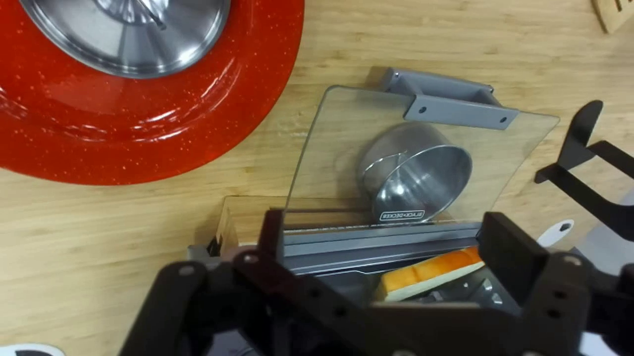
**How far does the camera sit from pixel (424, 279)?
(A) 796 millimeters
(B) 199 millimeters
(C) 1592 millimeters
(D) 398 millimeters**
D

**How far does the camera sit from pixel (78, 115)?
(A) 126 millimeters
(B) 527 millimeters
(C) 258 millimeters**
C

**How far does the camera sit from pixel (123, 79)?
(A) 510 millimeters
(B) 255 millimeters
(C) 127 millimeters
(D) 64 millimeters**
B

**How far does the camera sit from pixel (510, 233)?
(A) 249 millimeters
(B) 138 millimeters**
B

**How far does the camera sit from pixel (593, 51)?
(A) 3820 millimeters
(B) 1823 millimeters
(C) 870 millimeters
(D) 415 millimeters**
D

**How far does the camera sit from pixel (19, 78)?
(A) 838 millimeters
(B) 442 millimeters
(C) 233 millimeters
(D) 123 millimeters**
C

